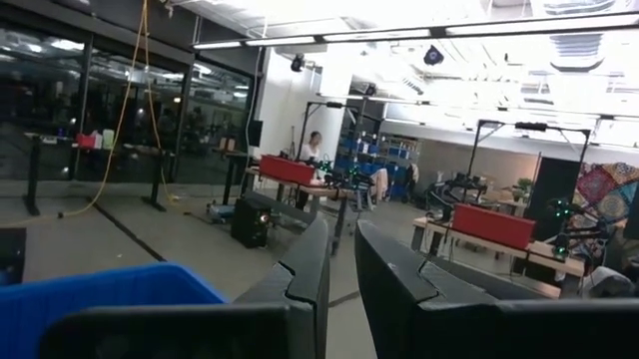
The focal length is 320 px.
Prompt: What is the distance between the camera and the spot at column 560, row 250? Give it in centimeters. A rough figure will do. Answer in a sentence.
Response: From where the picture was taken, the spot at column 560, row 250 is about 254 centimeters away.

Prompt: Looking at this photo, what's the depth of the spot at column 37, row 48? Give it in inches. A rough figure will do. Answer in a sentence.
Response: The spot at column 37, row 48 sits 155 inches from the camera.

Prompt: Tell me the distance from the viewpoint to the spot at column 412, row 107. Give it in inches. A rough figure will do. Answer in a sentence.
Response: From the lens, the spot at column 412, row 107 is about 217 inches away.

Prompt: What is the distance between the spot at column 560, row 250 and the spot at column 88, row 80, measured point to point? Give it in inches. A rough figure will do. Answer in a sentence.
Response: From the spot at column 560, row 250 to the spot at column 88, row 80 it is 220 inches.

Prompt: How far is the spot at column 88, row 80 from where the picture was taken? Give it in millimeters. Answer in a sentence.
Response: Measured from the camera, the spot at column 88, row 80 is 4296 millimeters away.

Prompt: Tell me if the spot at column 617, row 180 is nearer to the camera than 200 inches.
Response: yes

